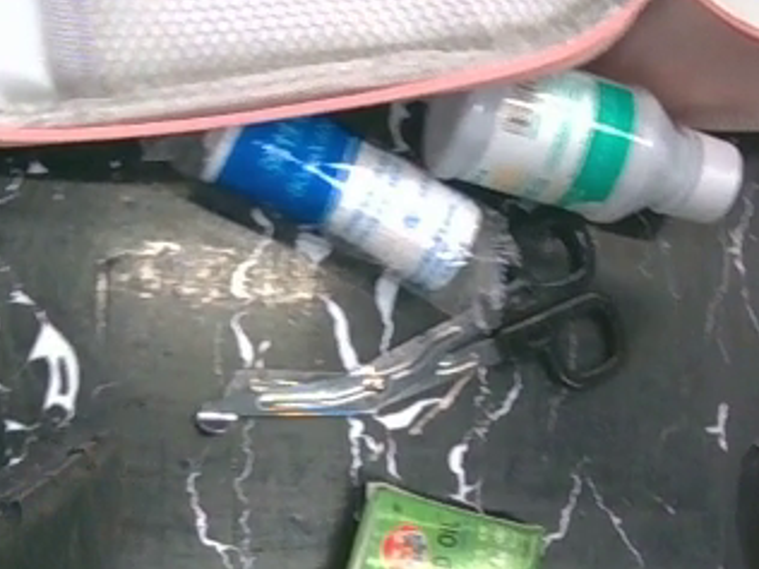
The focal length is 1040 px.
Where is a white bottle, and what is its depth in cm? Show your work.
Pixel: (570, 142)
Endpoints: (568, 208), (604, 81)
Size in pixels = sqrt((604 - 568)^2 + (208 - 81)^2) = 132 px
Physical size: about 4.0 cm
Distance from the camera = focal length * physical size / size in pixels = 1040 * 4.0 / 132 = 31.5 cm
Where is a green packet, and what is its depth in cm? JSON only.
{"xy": [443, 562], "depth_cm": 31.3}
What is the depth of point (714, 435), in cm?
37.3
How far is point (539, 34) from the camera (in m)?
0.287
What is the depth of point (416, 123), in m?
0.344
